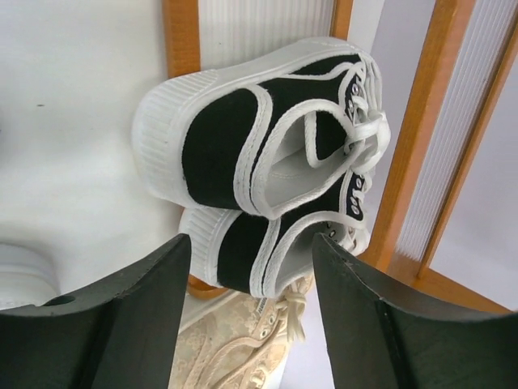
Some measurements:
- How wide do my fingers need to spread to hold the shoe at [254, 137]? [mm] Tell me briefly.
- Probably around 99mm.
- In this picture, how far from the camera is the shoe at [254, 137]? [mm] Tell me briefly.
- 156mm, roughly.
